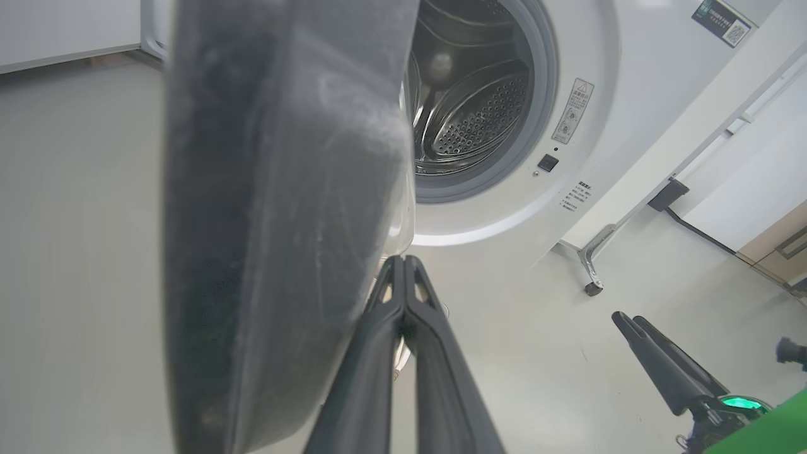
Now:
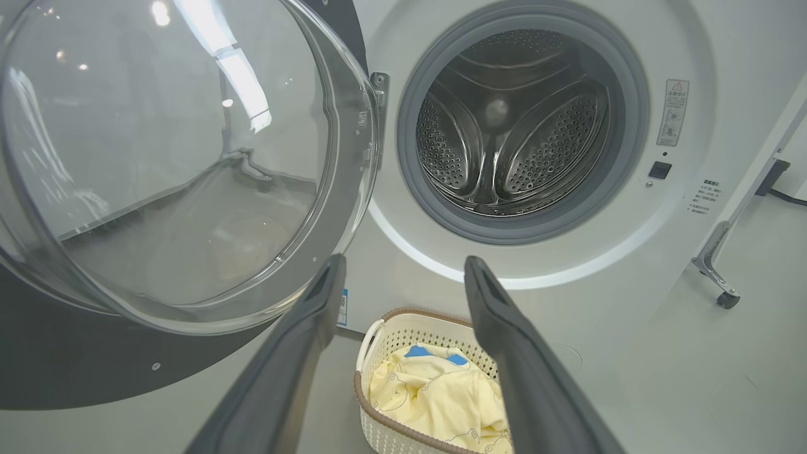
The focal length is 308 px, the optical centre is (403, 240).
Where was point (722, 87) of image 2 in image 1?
[617, 100]
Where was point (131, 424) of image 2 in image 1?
out of view
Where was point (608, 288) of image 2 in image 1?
[482, 258]
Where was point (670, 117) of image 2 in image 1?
[569, 116]
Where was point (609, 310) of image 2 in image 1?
[480, 277]
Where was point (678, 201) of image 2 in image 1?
[555, 195]
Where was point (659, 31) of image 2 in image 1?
[581, 28]
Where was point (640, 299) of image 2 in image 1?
[506, 272]
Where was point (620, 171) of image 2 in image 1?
[515, 156]
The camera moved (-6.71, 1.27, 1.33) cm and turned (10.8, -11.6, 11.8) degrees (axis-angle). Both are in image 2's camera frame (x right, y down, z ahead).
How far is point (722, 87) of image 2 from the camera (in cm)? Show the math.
Match in image 1: (617, 100)
Lens distortion: too large to triangulate
Depth: about 34.7 cm
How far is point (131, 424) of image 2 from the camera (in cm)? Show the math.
Match in image 1: out of view, so can't triangulate
Depth: about 48.9 cm
